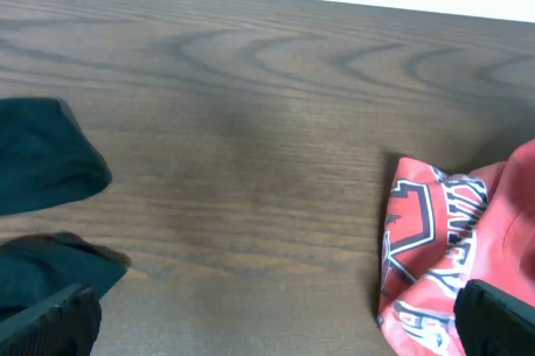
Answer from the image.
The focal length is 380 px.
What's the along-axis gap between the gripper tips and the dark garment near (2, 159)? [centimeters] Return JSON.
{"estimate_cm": 22.1}

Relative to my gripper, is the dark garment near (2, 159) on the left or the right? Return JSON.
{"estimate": "left"}

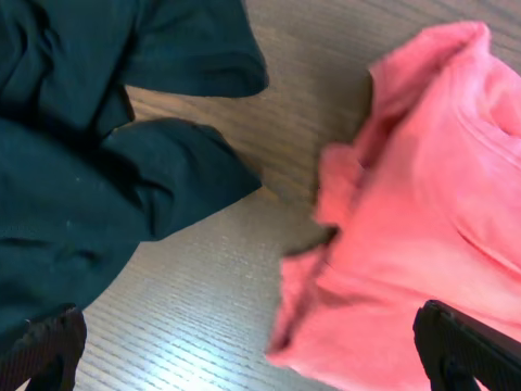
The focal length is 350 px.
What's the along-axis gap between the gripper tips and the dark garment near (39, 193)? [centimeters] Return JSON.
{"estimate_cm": 14.7}

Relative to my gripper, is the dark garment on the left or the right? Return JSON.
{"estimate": "left"}

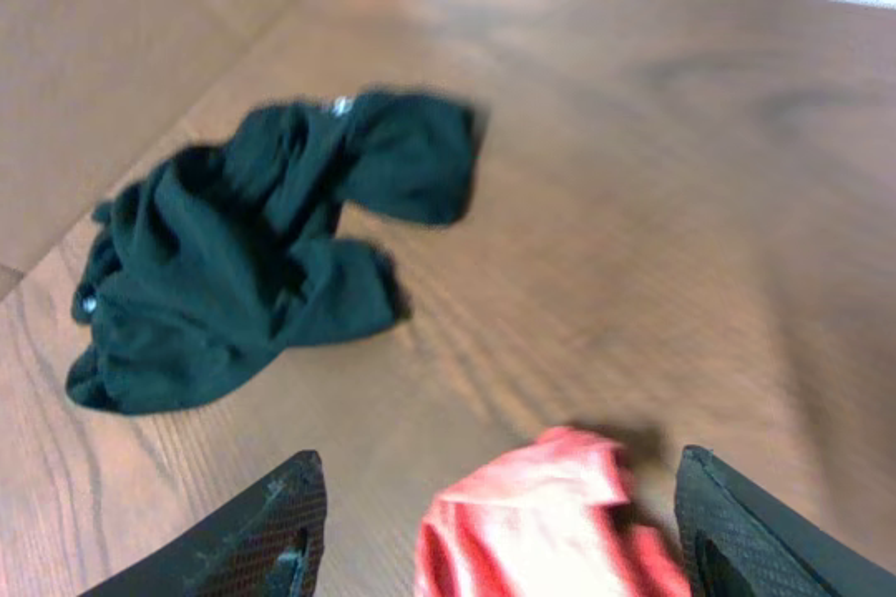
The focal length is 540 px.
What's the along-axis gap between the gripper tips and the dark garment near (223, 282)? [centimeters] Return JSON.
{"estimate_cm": 28.6}

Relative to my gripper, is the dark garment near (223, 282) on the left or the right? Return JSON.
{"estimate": "left"}

